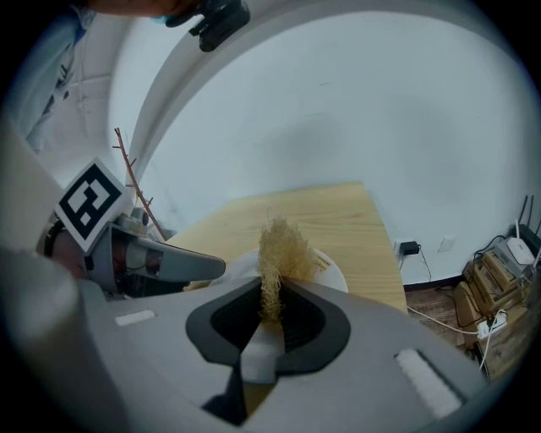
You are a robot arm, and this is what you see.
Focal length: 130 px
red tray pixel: no red tray in view
camera depth of the surface at (191,236) (mm): 357
farther of the surface at (182,145) and the scrubber: surface at (182,145)
